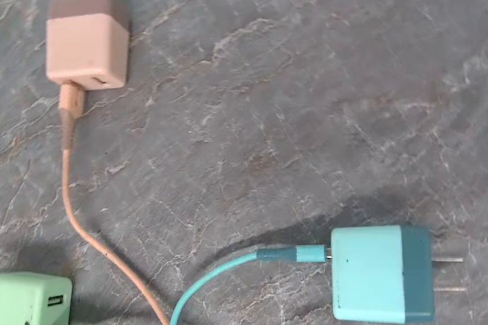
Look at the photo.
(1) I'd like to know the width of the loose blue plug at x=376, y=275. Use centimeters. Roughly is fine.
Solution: It measures about 4 cm.
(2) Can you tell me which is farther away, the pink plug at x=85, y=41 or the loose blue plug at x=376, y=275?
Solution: It's the pink plug.
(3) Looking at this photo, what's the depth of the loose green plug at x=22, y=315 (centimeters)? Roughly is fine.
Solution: Close to 20 cm.
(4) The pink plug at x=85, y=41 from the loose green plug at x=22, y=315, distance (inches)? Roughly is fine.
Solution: ~6 in
